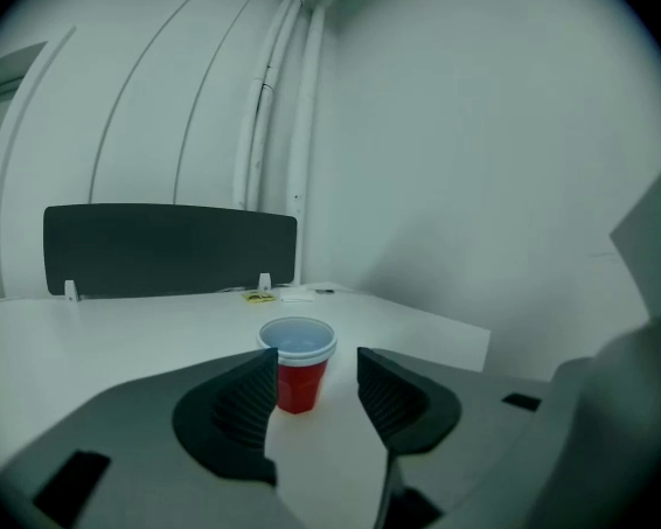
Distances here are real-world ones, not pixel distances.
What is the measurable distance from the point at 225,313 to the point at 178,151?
0.566 m

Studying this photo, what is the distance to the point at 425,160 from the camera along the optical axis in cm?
51.1

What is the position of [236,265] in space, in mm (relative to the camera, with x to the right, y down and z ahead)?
(-282, 3, 490)

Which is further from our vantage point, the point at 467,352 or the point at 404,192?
the point at 404,192

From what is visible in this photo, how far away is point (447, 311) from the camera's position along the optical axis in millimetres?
486

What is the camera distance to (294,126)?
60.6cm

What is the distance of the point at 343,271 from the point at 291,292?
0.319m

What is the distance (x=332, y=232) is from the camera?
84.7 cm

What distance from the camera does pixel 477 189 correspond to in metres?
0.406

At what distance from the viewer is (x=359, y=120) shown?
2.296 feet

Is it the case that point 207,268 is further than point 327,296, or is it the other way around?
point 327,296

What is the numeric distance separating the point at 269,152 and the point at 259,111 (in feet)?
0.535

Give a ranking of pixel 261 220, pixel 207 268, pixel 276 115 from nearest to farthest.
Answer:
pixel 207 268
pixel 261 220
pixel 276 115

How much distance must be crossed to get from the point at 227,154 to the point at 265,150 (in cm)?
15.7

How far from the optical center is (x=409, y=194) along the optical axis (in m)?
0.567

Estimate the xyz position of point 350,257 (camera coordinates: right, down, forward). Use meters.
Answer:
(0.090, -0.031, 0.768)

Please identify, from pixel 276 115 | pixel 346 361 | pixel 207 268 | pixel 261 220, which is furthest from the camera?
pixel 276 115

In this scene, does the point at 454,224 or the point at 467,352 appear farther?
the point at 454,224

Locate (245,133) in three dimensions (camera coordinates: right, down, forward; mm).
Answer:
(-281, -443, 478)

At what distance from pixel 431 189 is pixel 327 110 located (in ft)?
2.326

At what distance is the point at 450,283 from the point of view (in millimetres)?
481

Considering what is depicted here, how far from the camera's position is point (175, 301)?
1.174 ft

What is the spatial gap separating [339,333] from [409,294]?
36.6 cm
